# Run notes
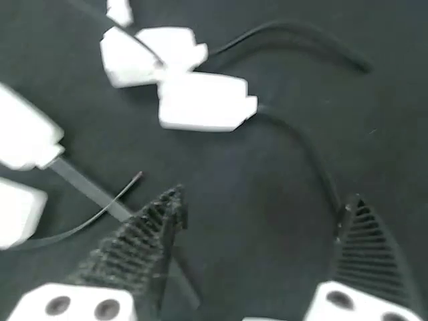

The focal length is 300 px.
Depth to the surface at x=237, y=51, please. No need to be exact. 8 inches
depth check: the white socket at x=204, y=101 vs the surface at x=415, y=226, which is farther the surface at x=415, y=226
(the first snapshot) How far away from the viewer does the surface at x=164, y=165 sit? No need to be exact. 8 inches
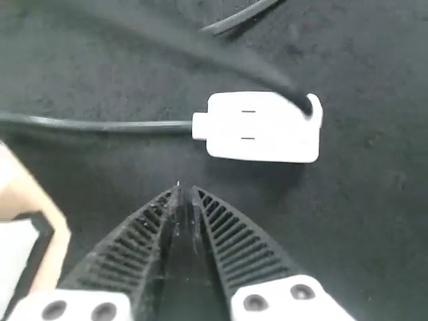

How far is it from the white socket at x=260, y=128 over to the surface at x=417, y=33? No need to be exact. 4 inches
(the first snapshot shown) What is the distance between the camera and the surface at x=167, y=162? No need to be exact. 8 inches
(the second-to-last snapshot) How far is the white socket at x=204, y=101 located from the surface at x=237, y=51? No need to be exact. 2 inches
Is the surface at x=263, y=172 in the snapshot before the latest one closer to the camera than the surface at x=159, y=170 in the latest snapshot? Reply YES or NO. NO
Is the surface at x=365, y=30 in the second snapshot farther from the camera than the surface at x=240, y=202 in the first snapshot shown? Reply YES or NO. NO
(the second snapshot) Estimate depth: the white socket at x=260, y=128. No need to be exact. 5 inches
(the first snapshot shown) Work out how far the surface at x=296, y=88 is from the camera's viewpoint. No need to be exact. 8 inches
